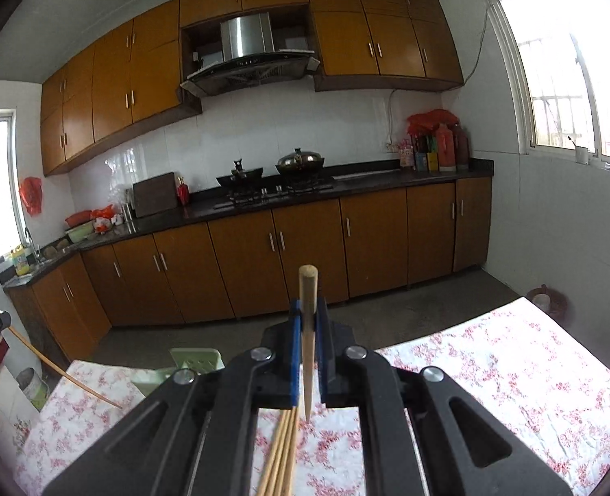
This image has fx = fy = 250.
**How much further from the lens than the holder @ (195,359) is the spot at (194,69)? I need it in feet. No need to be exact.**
about 4 ft

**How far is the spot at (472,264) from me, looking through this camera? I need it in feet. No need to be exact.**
about 5 ft

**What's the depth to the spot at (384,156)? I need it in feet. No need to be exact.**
about 6 ft

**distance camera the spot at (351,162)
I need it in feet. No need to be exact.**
about 6 ft

